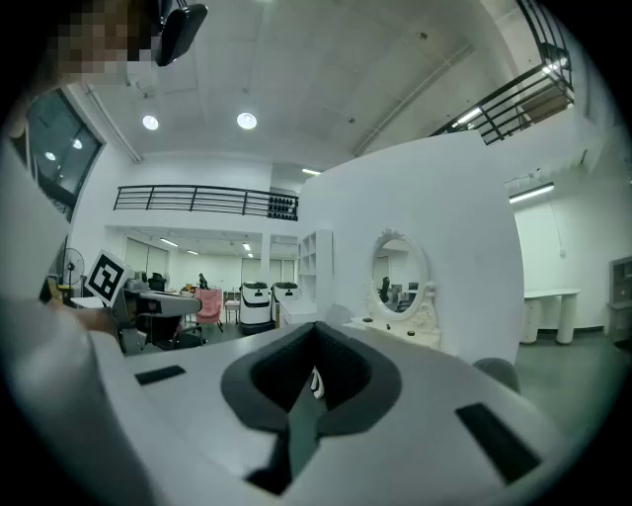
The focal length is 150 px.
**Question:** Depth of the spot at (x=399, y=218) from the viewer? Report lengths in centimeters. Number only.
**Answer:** 106.7

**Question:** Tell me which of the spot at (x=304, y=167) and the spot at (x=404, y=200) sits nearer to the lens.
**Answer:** spot at (x=404, y=200)

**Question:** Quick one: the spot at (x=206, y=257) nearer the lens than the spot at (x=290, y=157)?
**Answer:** no

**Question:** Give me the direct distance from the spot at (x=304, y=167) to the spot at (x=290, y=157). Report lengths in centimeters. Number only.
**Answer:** 58.2

